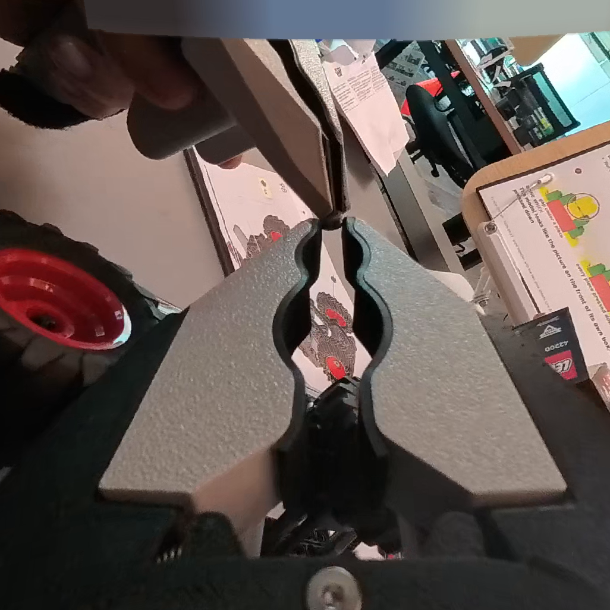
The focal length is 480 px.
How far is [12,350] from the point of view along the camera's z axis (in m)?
0.081

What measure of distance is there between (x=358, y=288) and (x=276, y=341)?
0.082ft

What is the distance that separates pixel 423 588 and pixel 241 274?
7.1 cm

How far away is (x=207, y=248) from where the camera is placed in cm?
30.8

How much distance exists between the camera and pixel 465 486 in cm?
6.5

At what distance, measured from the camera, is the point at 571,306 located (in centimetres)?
43.8

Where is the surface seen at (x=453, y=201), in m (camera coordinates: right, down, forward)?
(1.150, -0.816, 3.539)

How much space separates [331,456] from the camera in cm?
15.3

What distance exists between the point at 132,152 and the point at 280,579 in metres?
0.291

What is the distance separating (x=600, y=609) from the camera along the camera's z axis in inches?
1.97

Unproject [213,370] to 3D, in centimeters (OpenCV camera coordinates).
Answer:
(-1.5, 1.0, 8.4)

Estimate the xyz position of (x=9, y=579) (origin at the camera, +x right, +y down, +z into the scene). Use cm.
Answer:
(-3.3, 3.1, 6.0)

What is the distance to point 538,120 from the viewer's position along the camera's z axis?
2278 mm

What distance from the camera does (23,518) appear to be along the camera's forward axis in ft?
0.214

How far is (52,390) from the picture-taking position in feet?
0.279
